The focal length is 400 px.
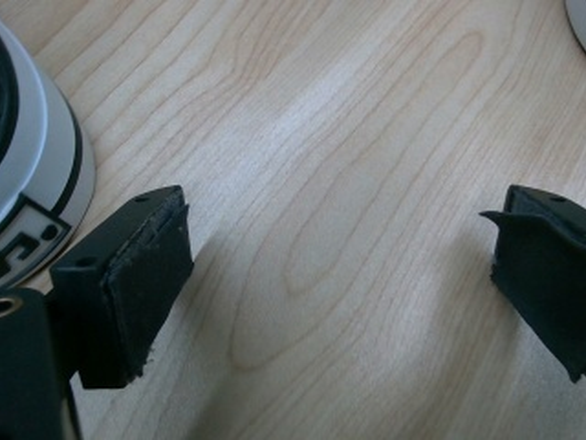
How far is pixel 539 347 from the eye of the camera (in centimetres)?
9.4

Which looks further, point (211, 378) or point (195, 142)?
point (195, 142)

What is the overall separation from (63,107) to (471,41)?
0.123 metres

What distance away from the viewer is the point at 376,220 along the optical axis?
0.353ft

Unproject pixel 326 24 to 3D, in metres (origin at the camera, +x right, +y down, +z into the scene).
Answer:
(0.011, -0.065, 0.132)

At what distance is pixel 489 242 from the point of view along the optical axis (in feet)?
0.339

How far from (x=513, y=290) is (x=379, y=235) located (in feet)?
0.115

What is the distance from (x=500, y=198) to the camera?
0.353 feet

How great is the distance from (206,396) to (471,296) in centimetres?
7.0

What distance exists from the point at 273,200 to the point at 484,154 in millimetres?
62

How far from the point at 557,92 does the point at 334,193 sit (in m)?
0.078

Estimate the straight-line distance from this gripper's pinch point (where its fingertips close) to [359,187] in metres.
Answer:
0.011

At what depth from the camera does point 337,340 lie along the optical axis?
0.098m

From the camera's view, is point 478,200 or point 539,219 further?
point 478,200

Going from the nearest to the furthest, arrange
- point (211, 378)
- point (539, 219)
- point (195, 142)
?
1. point (539, 219)
2. point (211, 378)
3. point (195, 142)

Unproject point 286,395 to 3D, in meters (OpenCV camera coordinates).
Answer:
(-0.001, 0.041, 0.094)

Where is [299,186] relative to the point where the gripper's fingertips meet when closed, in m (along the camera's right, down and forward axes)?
(-0.014, -0.012, 0.002)

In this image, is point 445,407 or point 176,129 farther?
point 176,129

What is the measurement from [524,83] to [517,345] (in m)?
0.080

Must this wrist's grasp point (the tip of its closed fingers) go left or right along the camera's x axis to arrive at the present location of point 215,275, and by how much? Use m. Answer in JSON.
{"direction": "left", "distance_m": 0.036}

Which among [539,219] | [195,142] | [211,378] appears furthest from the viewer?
[195,142]

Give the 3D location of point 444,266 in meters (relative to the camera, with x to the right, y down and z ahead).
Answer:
(0.040, 0.012, 0.102)

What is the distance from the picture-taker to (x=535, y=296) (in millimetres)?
78

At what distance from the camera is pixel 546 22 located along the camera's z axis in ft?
0.418

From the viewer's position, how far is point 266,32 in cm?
13.2

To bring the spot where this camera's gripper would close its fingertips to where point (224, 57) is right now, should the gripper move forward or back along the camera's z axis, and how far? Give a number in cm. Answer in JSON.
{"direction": "forward", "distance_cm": 1.9}

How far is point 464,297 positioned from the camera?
9.9cm
